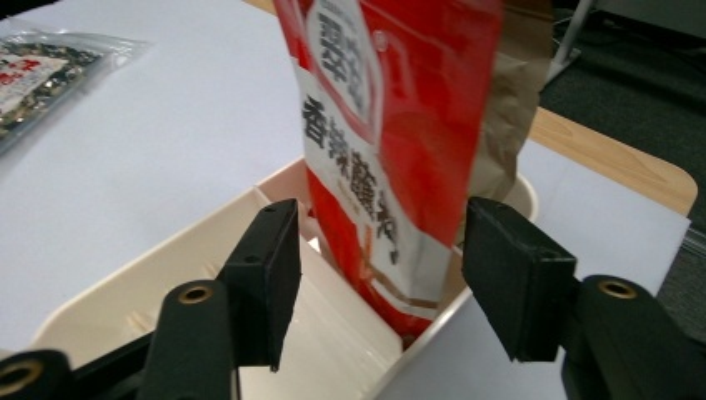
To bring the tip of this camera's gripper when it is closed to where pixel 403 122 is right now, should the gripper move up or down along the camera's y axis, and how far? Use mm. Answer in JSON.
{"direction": "up", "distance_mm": 27}

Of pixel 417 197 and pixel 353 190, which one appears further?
pixel 353 190

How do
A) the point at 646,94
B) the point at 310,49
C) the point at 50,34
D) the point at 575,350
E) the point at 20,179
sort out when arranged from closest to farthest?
1. the point at 575,350
2. the point at 310,49
3. the point at 20,179
4. the point at 50,34
5. the point at 646,94

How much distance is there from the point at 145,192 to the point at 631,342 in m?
0.327

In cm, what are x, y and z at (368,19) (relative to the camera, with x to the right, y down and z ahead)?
(0.4, -4.8, 9.5)

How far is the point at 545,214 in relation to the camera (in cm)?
27.8

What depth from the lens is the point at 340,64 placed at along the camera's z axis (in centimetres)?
13.1

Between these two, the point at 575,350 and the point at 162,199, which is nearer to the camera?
the point at 575,350

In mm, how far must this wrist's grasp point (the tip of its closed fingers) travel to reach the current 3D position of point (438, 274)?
25

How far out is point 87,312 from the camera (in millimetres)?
193

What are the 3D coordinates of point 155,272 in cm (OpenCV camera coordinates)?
(-11.6, 4.3, 21.2)

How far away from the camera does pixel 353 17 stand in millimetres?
105

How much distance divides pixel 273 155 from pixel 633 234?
0.290m

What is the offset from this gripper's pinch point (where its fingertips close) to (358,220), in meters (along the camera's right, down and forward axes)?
(-0.006, 0.004, 0.063)

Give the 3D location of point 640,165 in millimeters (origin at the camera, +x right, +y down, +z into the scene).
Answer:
(264, -31, 329)

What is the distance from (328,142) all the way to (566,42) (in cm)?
161.6

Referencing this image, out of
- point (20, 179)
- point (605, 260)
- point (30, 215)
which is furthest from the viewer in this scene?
point (20, 179)

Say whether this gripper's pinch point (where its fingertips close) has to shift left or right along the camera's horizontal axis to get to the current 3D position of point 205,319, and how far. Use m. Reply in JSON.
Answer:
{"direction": "left", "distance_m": 0.033}

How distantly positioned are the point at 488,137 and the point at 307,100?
96 millimetres

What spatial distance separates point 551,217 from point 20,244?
0.405 m

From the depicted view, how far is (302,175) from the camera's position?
25.4cm

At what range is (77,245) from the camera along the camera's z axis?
27.1cm

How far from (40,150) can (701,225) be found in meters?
1.501

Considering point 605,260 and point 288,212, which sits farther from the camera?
point 605,260

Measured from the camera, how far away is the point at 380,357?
0.208 m

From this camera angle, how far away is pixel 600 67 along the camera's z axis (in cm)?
150.0

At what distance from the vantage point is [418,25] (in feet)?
0.253
